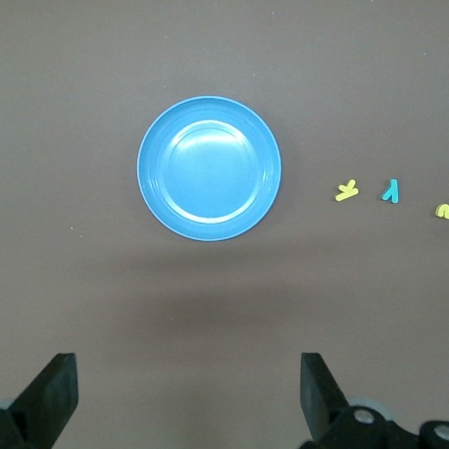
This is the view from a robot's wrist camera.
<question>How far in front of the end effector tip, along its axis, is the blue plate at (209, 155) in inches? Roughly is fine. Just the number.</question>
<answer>15</answer>
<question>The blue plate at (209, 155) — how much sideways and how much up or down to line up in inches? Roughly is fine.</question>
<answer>right 0; up 5</answer>
